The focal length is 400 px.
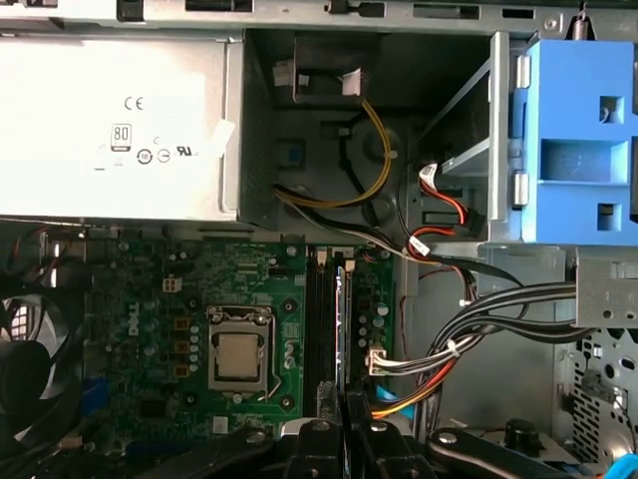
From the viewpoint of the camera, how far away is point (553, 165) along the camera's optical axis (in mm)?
159

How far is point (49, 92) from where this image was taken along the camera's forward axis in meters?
0.167

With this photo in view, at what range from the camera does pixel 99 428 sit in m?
0.307

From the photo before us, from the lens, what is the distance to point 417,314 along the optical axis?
1.055 ft

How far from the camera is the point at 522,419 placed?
12.95 inches

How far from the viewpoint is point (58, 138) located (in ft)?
0.547

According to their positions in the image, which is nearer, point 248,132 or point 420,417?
point 248,132

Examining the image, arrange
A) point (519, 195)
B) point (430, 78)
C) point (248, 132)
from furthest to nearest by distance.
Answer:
point (430, 78)
point (248, 132)
point (519, 195)

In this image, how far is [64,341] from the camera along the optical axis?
0.247 m

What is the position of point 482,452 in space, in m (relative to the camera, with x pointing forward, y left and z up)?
(0.090, -0.038, -0.048)

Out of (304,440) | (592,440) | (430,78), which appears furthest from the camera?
(592,440)

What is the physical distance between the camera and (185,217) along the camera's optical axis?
16.7 cm

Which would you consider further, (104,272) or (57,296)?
(104,272)

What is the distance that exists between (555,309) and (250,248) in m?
0.252

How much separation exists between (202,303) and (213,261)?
0.110 feet

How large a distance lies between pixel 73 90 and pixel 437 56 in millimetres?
165

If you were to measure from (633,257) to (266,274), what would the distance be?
22.5cm

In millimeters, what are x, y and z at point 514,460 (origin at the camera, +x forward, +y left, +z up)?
(87, -44, -48)

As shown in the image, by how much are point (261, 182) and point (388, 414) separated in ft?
0.602

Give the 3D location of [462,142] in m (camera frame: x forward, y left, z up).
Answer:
(0.216, -0.079, 0.056)

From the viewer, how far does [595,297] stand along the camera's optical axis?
162 mm

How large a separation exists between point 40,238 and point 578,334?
1.084 ft
